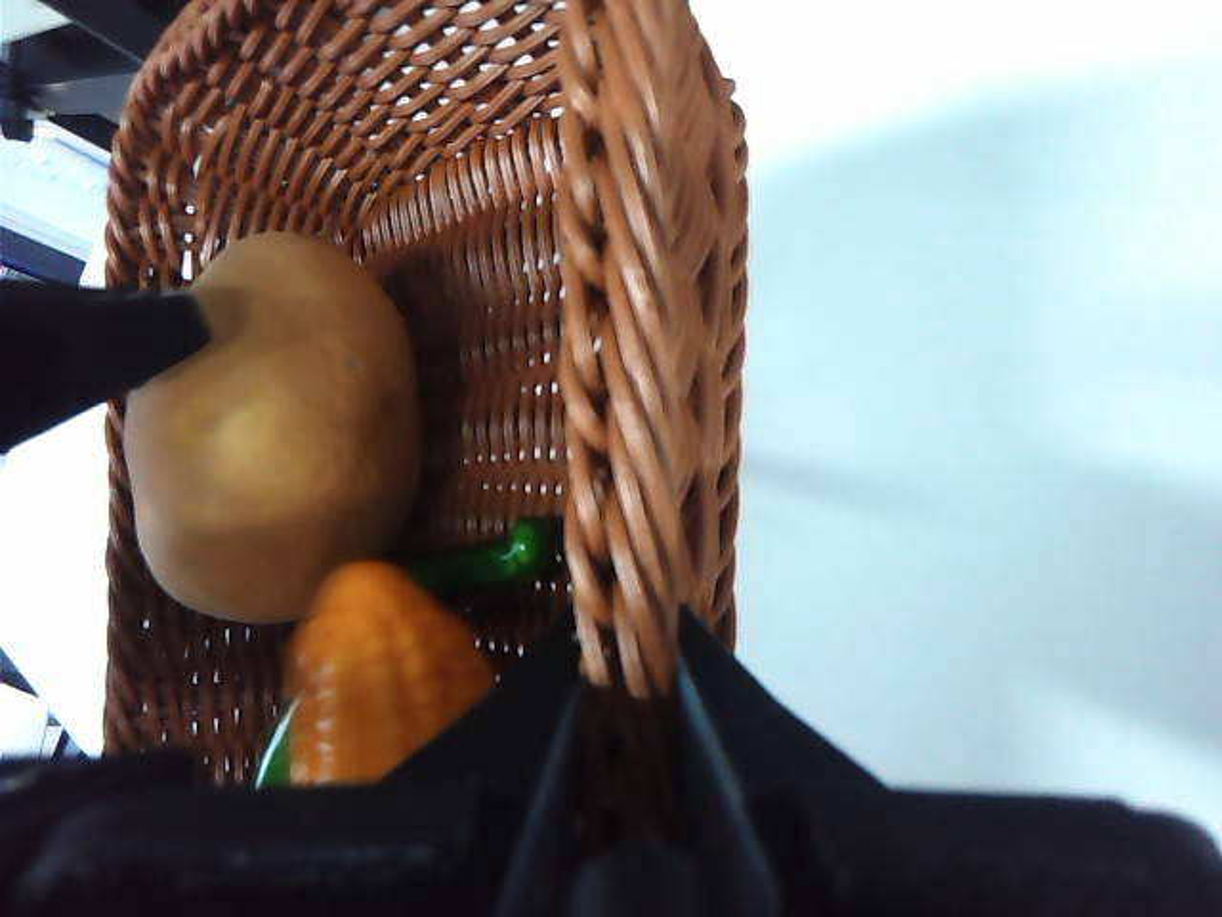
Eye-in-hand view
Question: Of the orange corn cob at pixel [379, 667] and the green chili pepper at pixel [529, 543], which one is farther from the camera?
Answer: green chili pepper

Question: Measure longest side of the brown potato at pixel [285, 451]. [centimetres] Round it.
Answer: 9

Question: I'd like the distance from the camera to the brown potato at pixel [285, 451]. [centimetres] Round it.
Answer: 19

